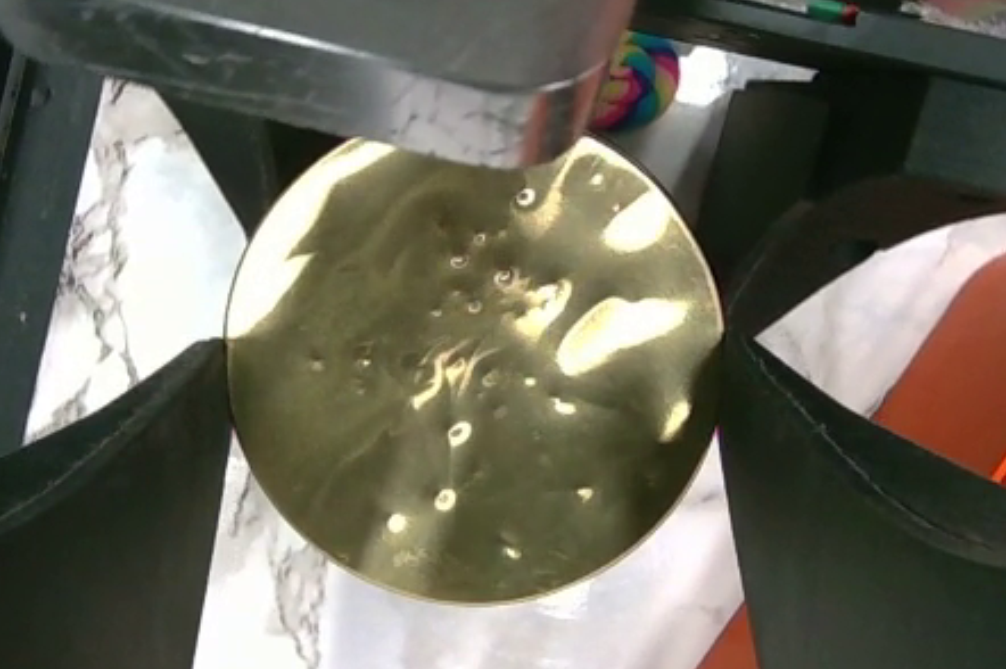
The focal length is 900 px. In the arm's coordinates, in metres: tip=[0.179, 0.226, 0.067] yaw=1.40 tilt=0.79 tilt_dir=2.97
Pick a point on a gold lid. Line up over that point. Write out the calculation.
Gold lid: pixel (472, 351)
Where the gripper would land: (479, 361)
Error right in the picture: about -0.001 m
Error up in the picture: about 0.003 m
Picture right, in the arm's axes = (cos(yaw), sin(yaw)) = (cos(1.40), sin(1.40)) = (0.170, 0.985)
Picture up, in the arm's axes = (-sin(yaw), cos(yaw)) = (-0.985, 0.170)
Move = error right * picture right + error up * picture up = -0.001 * (0.170, 0.985) + 0.003 * (-0.985, 0.170) = (-0.003, 0.000) m
New position = tip + move = (0.179, 0.226) + (-0.003, 0.000) = (0.176, 0.226) m
Length of the move = sqrt((-0.003)^2 + 0.000^2) = 0.003 m
Lined up before the move (within 0.02 m)? 0.003 < 0.02, so yes
